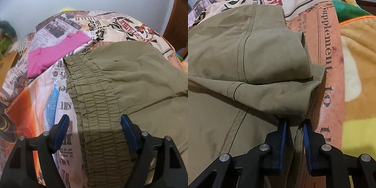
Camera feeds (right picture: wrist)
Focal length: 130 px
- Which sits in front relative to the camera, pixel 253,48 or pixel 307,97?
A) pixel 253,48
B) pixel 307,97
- B)
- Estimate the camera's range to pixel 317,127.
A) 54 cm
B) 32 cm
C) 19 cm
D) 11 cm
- D)
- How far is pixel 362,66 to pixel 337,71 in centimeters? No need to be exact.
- 4 cm
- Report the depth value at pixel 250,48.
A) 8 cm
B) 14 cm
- B)
